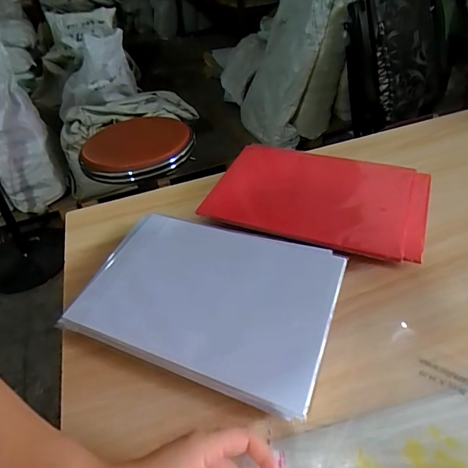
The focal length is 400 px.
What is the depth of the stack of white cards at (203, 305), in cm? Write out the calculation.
Endpoints: (65, 310), (312, 399)
Actual size ≈ 33.9 cm
Apparent size = √((312 - 65)² + (399 - 310)²) = 263 px
Depth = focal length × actual size / apparent size = 400 × 33.9 / 263 = 51.6 cm
